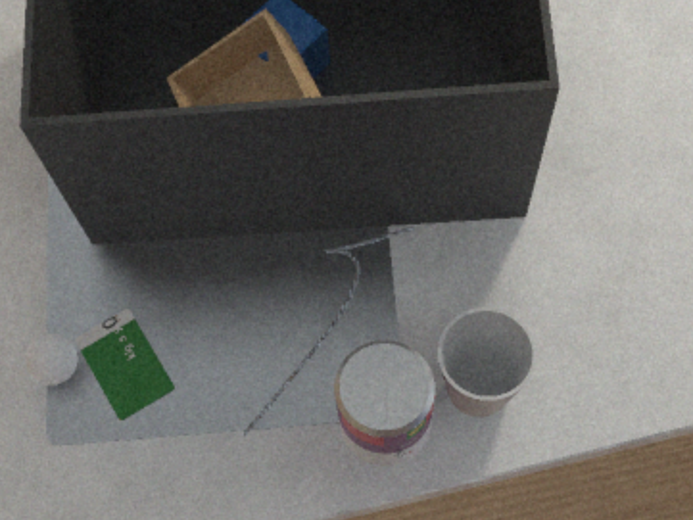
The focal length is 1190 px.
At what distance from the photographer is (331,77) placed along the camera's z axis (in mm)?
1095

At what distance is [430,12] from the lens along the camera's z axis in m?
1.117

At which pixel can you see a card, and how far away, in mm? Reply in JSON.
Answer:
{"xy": [125, 365], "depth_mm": 1002}

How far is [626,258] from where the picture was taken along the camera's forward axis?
1024 mm

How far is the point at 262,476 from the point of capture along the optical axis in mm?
964

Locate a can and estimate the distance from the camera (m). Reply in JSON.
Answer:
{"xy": [384, 401], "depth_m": 0.870}

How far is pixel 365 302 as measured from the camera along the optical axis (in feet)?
3.334

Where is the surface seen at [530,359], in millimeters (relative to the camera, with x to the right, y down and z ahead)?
(138, 75, 902)

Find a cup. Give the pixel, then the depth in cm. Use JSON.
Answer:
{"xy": [486, 359], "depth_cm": 98.9}

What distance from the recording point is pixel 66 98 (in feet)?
3.148

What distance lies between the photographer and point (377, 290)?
1.020m

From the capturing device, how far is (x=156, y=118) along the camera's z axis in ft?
2.762

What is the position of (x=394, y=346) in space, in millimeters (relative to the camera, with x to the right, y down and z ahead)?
(35, 64, 885)
